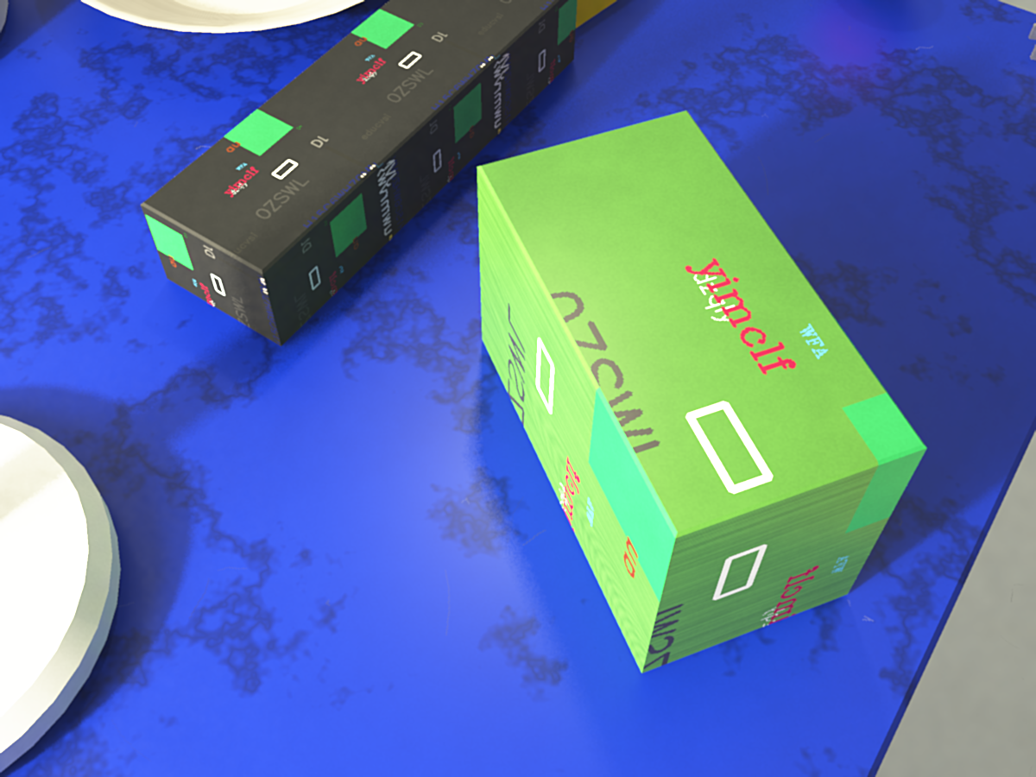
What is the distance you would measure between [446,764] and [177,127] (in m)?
0.260

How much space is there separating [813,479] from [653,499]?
0.036 m

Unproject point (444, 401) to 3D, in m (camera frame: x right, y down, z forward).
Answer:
(-0.023, 0.004, 0.360)

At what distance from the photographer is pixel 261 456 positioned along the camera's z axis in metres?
0.347

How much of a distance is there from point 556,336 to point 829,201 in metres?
0.168

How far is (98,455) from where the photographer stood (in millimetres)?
347

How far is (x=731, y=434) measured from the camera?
261 millimetres

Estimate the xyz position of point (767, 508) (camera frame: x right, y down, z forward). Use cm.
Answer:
(5.5, 2.6, 25.3)

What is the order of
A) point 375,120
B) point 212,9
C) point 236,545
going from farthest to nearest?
point 212,9
point 375,120
point 236,545

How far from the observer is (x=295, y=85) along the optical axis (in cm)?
39.1

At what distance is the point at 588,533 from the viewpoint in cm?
31.7

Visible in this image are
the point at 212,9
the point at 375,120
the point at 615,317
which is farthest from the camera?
the point at 212,9

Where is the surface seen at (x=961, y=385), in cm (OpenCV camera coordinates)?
(13.9, -0.1, 36.5)

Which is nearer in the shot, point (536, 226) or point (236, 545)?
point (536, 226)

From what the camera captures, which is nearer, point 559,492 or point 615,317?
point 615,317

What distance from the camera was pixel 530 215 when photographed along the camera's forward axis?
300mm

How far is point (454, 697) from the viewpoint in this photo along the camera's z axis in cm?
30.4

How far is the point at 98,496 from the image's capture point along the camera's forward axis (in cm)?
32.3

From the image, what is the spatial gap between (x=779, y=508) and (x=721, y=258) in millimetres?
70

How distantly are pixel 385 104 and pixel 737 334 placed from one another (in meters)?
0.166

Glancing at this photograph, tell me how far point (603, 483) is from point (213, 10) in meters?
0.288

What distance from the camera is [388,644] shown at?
0.313 m

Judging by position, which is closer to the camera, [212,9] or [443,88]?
[443,88]
